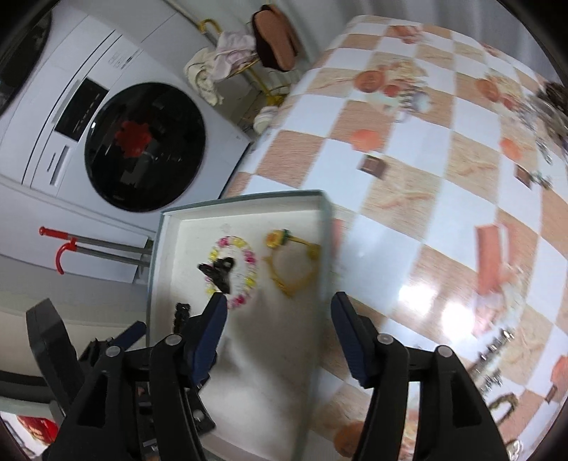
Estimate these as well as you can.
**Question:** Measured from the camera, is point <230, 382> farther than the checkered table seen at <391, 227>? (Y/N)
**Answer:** Y

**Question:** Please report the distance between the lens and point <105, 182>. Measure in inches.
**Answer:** 21.6 in or so.

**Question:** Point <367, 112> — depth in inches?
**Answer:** It's 7.6 in away.

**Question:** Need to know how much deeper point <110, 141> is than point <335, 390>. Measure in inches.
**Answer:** Point <110, 141> is 13.5 in farther back.

